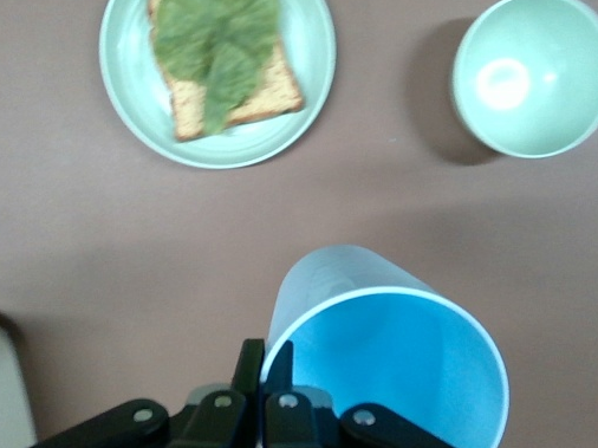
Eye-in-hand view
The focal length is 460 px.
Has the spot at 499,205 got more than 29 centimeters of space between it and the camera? Yes.
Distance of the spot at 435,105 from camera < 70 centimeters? Yes.
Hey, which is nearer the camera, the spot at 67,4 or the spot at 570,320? Comparing the spot at 67,4 with the spot at 570,320, the nearer to the camera is the spot at 67,4.
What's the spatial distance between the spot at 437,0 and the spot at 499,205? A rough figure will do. The estimated distance from the spot at 499,205 to the spot at 437,0 is 20 centimeters.
